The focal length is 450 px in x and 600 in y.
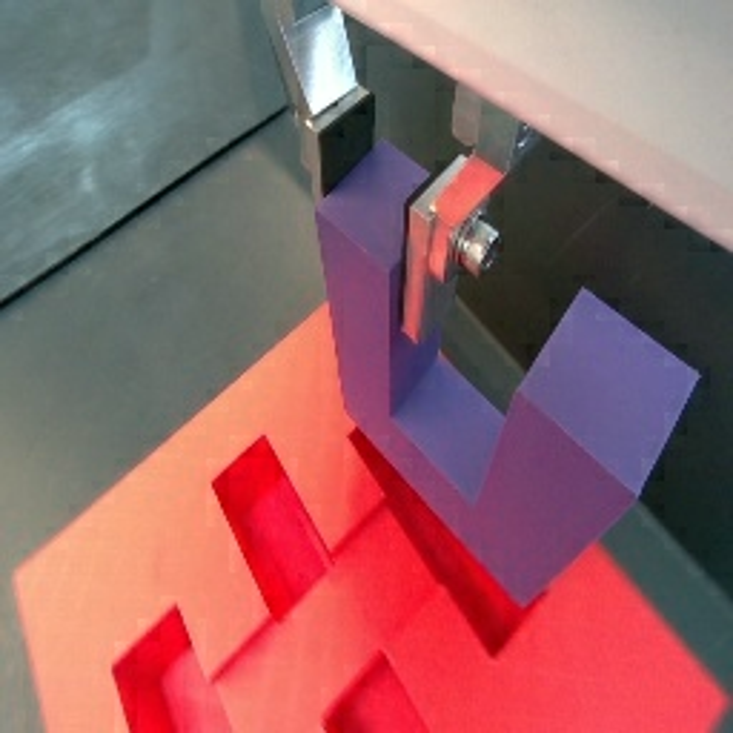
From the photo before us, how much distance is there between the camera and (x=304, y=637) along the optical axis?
0.207m

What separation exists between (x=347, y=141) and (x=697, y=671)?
206 millimetres

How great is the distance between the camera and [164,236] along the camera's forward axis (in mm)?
386

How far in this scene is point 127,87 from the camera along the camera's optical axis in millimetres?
389

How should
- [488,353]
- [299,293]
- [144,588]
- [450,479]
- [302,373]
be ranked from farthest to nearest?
1. [299,293]
2. [488,353]
3. [302,373]
4. [144,588]
5. [450,479]

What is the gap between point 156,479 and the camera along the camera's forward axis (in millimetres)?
236

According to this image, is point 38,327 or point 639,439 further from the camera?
point 38,327

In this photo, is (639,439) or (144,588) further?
(144,588)

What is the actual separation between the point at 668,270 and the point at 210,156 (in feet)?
1.219

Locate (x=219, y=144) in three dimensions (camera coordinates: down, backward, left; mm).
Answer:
(-157, -419, 131)

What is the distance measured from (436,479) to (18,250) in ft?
1.246

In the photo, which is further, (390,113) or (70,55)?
(70,55)

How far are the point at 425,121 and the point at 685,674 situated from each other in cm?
26.7

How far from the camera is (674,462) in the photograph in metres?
0.238

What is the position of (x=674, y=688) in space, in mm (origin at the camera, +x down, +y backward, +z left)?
(97, -178, -127)

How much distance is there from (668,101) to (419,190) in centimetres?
6.3

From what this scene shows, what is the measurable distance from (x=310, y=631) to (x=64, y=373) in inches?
10.01

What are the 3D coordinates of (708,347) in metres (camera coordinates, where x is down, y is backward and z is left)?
(-0.006, -0.211, -0.167)

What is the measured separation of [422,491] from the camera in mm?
196

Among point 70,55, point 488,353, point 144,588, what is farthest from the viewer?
point 70,55

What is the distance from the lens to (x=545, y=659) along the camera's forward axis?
0.186 meters

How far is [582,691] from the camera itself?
0.181 metres

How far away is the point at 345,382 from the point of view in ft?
0.635
